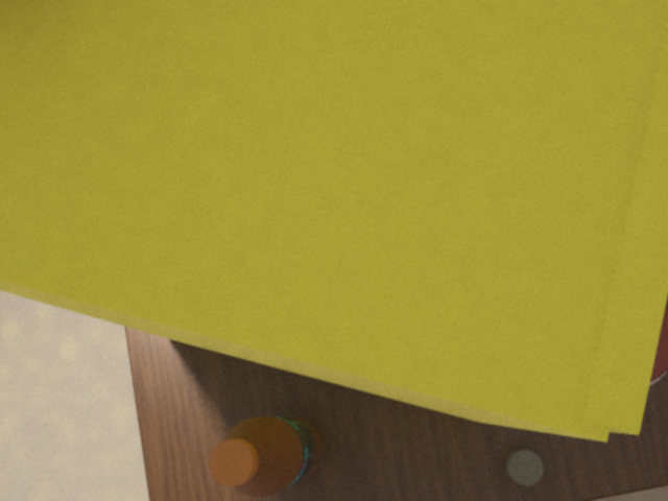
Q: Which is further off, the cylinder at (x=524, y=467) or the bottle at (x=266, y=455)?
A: The cylinder.
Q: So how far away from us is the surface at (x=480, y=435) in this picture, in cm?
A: 76.9 centimetres.
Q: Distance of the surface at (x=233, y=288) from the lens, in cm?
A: 21.4 centimetres.
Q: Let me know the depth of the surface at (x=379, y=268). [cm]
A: 21.0 centimetres.
